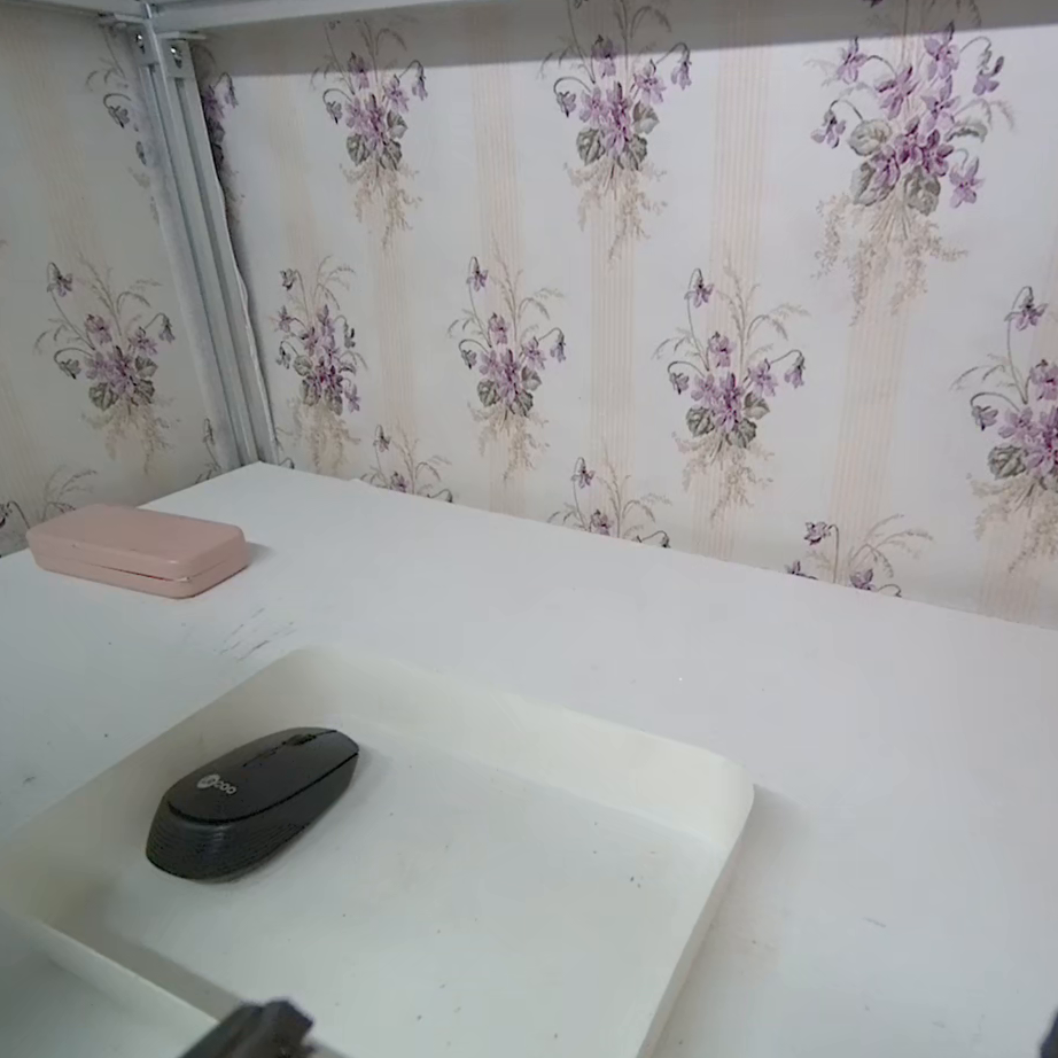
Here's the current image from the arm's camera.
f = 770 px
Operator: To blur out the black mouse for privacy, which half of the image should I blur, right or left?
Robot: Left
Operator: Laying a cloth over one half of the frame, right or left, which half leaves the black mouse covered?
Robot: Left
